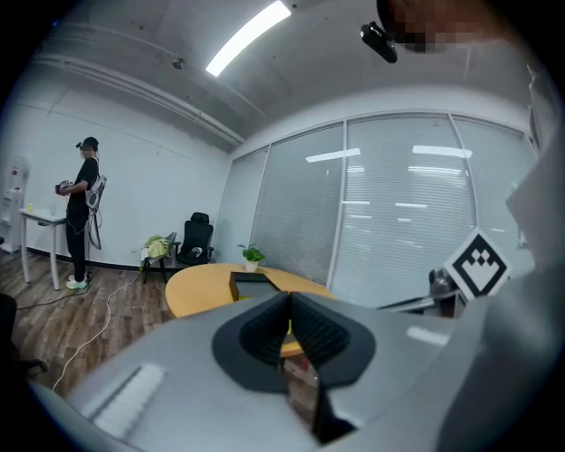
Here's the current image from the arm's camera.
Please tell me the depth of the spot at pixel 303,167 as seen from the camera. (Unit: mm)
about 1382 millimeters
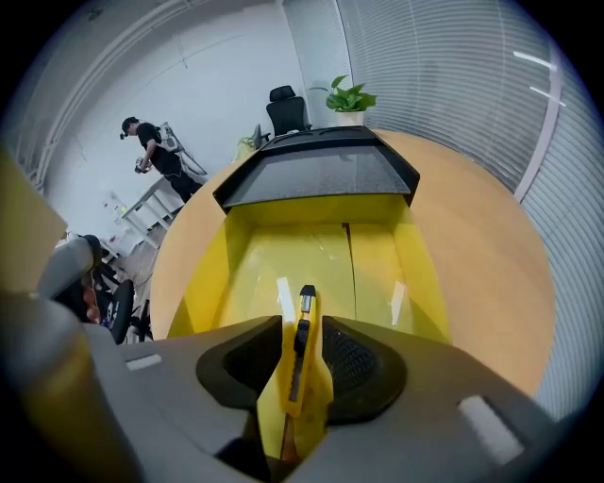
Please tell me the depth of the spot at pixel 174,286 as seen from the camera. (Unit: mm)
about 170 millimeters
